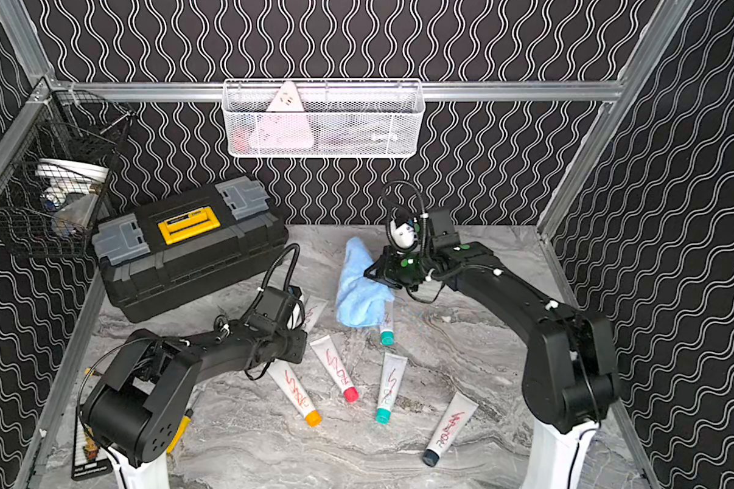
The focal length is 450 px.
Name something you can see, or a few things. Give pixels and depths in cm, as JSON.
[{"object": "white tube dark blue cap", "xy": [463, 407], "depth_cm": 91.2}, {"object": "white tube orange cap", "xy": [282, 371], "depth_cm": 94.7}, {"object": "black toolbox yellow latch", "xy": [190, 247], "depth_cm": 96.3}, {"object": "white tube teal cap", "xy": [392, 369], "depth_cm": 95.3}]
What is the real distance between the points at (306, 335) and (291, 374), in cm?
11.6
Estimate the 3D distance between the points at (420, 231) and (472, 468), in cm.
45.3
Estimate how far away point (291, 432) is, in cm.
88.4
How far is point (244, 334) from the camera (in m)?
0.696
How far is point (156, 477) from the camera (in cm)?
58.5
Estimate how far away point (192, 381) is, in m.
0.521
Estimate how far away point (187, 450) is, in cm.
86.5
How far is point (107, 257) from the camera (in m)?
0.932
